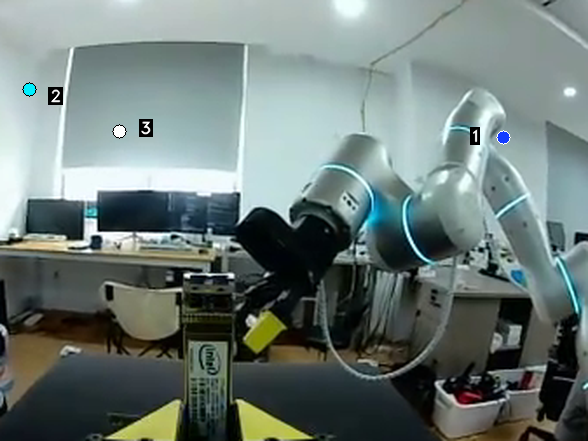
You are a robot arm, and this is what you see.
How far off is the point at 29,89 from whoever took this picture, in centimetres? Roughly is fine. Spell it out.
Two hundred sixty-one centimetres.
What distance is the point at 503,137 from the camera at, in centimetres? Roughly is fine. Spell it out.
Three hundred thirty-five centimetres.
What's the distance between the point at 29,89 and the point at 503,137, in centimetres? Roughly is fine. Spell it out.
Four hundred sixty-seven centimetres.
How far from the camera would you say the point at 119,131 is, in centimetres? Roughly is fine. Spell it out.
Two hundred ninety-six centimetres.
